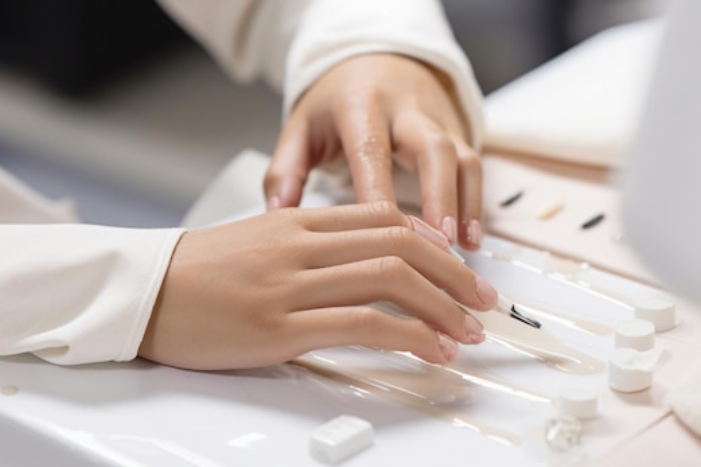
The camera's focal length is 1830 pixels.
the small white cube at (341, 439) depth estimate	83 cm
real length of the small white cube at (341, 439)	3 cm
